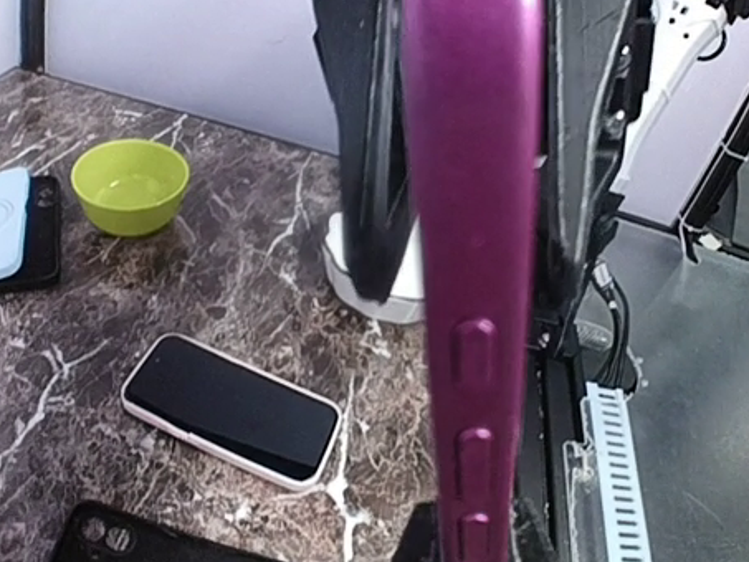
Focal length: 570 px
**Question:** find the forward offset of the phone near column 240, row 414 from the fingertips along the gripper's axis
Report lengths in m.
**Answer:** ~0.207 m

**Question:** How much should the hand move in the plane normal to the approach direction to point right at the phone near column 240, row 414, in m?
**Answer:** left: 0.154 m, then down: 0.177 m

